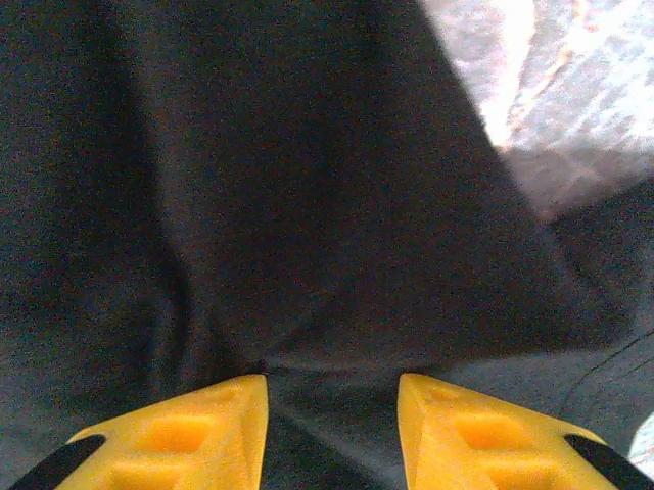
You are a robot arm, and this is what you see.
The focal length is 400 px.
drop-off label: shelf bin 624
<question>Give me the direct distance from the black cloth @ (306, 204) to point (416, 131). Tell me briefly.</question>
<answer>approx 2.6 centimeters</answer>
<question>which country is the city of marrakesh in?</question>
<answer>morocco</answer>
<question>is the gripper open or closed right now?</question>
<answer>it's open</answer>
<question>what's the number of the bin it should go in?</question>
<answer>624</answer>
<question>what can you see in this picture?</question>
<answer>dark fabric, a shiny pale patch at the top right, a bit of something white at the right edge, and two yellow gripper fingers.</answer>
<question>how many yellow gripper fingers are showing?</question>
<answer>two</answer>
